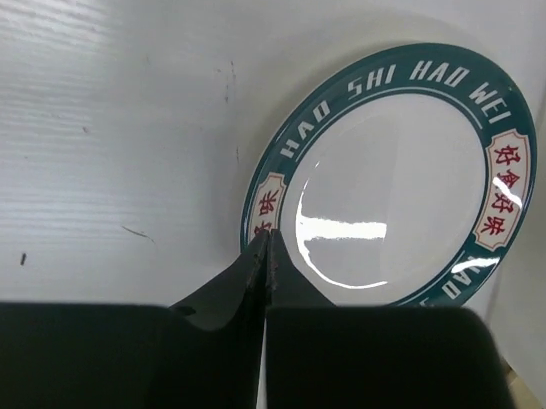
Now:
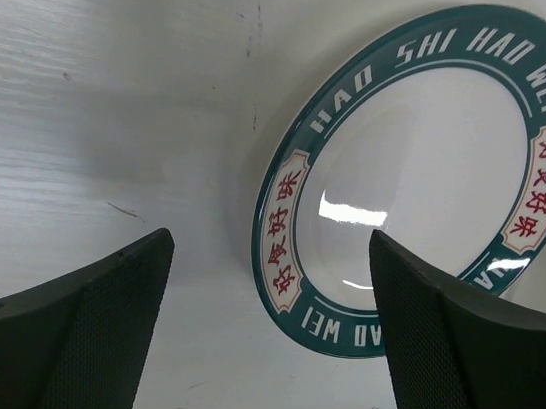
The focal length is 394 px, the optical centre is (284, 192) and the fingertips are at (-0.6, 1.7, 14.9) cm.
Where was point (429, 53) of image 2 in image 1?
[377, 85]
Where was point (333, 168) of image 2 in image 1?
[307, 186]
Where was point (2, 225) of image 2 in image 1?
[40, 249]
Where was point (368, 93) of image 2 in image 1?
[329, 122]
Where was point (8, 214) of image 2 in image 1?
[44, 240]
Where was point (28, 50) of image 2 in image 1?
[56, 113]
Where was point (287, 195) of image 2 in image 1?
[268, 211]
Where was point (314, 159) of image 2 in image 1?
[289, 179]
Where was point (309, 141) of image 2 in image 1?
[277, 165]
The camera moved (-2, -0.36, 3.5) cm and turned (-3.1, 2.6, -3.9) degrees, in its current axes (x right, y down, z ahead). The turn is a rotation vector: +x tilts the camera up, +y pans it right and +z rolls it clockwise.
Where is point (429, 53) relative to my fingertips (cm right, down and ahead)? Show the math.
Same point in image 1: (377, 85)
Lens distortion: small
Corrected for the turn = (377, 85) rotated by (3.1, -2.6, 3.9) degrees = (367, 69)
Shift in x = 367 - 429 = -62 px
Pixels from centre = 367 - 284 = 83 px
Depth = (focal length * move right - pixels from centre * move ahead) / shift = (394 * (-2) - 83 * 3.5) / (-62) = (-788 - 290.5) / (-62) = -1078.5 / (-62) = 17.4 cm
Right of the camera = (x - centre x) * depth / focal length = (429 - 284) * 17.4 / 394 = 6.4 cm
Down from the camera = (y - centre y) * depth / focal length = (53 - 192) * 17.4 / 394 = -6.1 cm
From the fingertips = (right, down, depth) - fingertips = (6.4, -6.1, 17.4) - (-0.6, 1.7, 14.9) = (7.0, -7.8, 2.5) cm
Would closing now pinch that exact spot? no
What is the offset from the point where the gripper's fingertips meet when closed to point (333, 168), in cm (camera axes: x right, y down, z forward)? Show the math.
Same point in image 1: (307, 186)
Lens distortion: small
Corrected for the turn = (307, 186) rotated by (3.1, -2.6, 3.9) degrees = (290, 166)
Shift in x = 290 - 333 = -43 px
Pixels from centre = 290 - 284 = 6 px
Depth = (focal length * move right - pixels from centre * move ahead) / shift = (394 * (-2) - 6 * 3.5) / (-43) = (-788 - 21) / (-43) = -809 / (-43) = 18.8 cm
Right of the camera = (x - centre x) * depth / focal length = (333 - 284) * 18.8 / 394 = 2.3 cm
Down from the camera = (y - centre y) * depth / focal length = (168 - 192) * 18.8 / 394 = -1.1 cm
From the fingertips = (right, down, depth) - fingertips = (2.3, -1.1, 18.8) - (-0.6, 1.7, 14.9) = (2.9, -2.8, 3.9) cm
Would closing now pinch that exact spot? no
